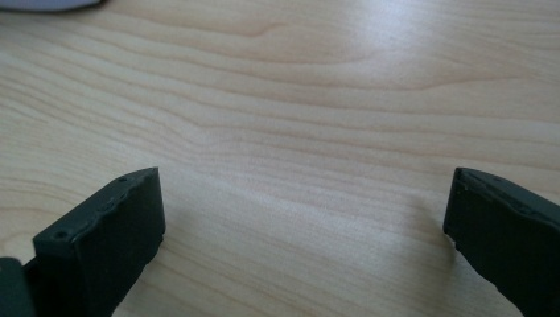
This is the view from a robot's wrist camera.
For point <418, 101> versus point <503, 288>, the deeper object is point <418, 101>.
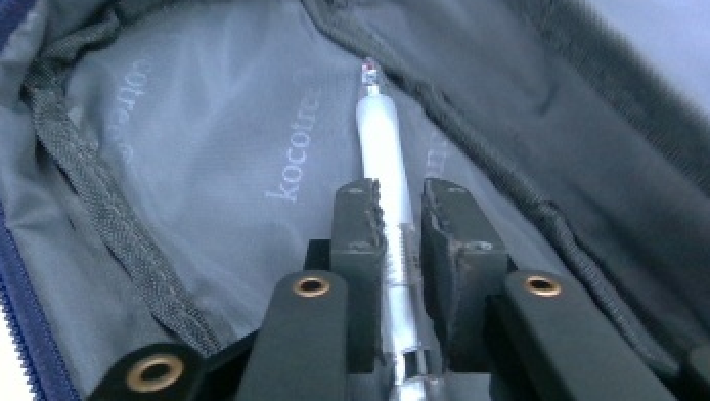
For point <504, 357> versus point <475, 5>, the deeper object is point <475, 5>.
